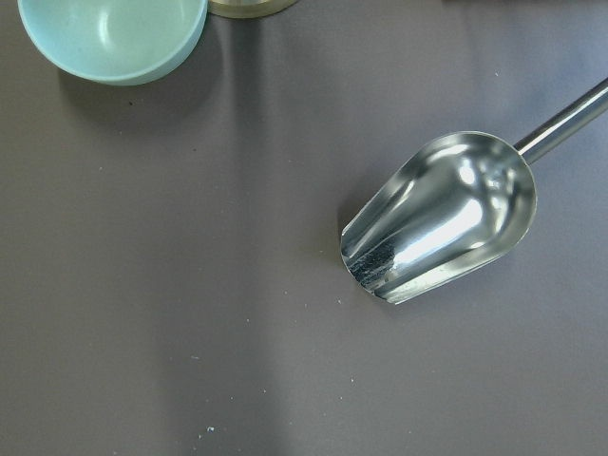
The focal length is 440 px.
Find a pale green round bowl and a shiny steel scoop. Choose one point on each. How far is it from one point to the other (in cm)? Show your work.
Pale green round bowl: at (111, 35), depth ≈ 35.9 cm
Shiny steel scoop: at (441, 220), depth ≈ 33.7 cm
Difference in the image plane ≈ 30.4 cm
Depth difference = 35.9 − 33.7 = 2.2 cm
Total distance = √(difference in the image plane² + depth difference²) = √(30.4² + 2.2²) = 30.5 cm
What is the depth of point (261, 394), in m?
0.35
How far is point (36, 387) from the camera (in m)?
0.35
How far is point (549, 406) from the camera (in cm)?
35.4
